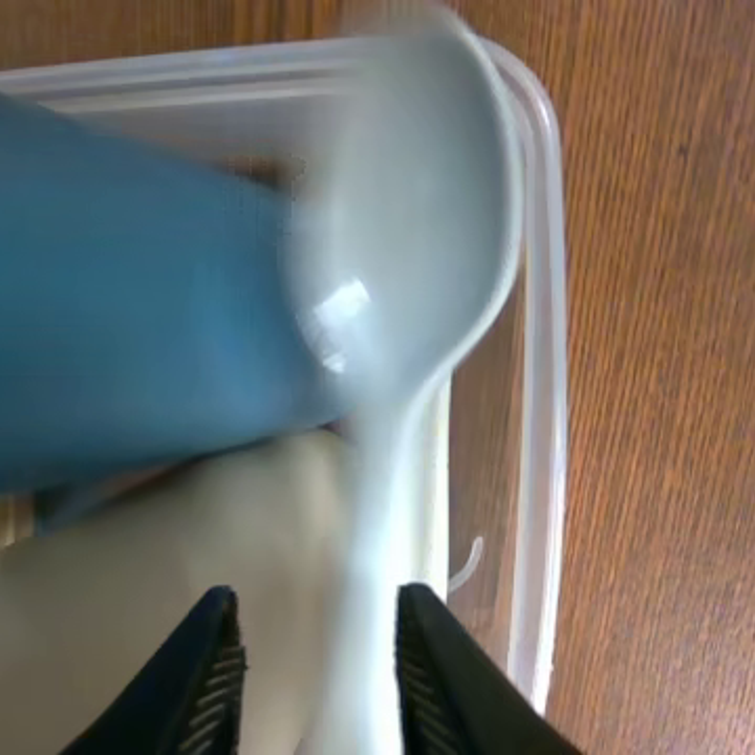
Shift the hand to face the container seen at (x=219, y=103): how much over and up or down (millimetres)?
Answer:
left by 35 millimetres, up by 55 millimetres
